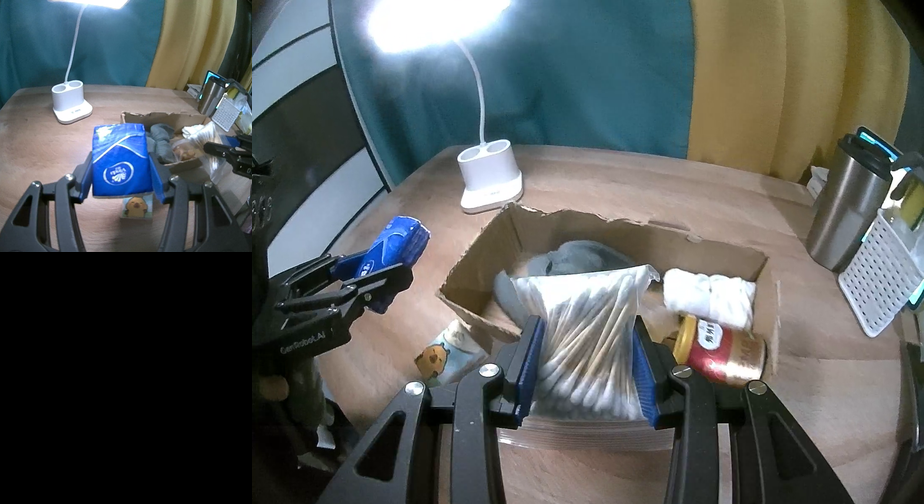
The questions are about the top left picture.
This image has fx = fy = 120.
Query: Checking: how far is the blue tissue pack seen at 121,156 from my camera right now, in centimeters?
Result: 10.3
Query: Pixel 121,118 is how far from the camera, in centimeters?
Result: 22.6
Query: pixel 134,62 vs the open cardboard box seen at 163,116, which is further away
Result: pixel 134,62
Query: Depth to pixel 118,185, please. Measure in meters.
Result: 0.090
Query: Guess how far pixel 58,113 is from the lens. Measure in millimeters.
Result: 276
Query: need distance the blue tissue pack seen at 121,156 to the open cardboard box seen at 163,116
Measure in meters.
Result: 0.184
